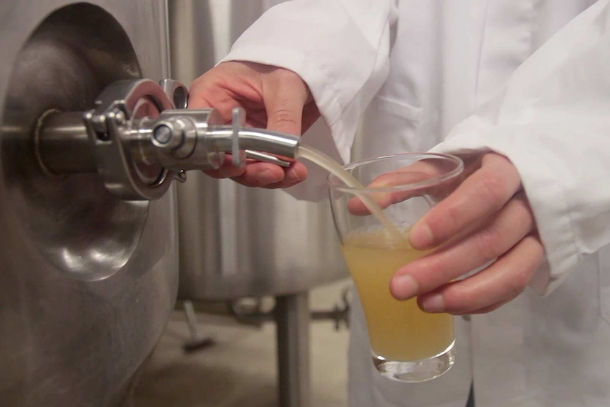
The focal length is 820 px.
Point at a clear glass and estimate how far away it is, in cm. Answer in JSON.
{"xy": [392, 250], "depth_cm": 47.1}
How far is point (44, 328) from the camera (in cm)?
36.7
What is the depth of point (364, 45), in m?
0.616
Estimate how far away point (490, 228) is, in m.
0.444
